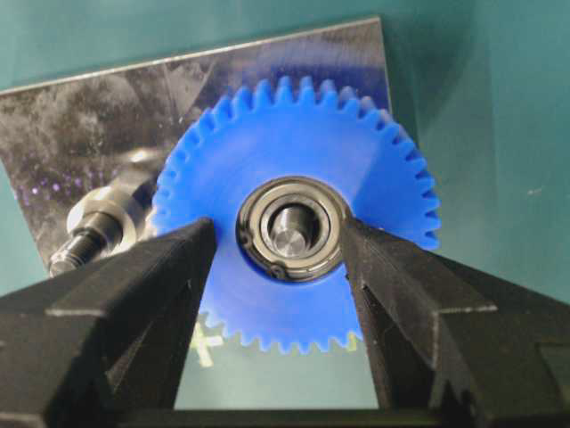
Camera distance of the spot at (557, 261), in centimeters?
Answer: 24.6 cm
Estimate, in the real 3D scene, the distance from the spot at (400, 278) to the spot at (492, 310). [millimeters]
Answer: 25 mm
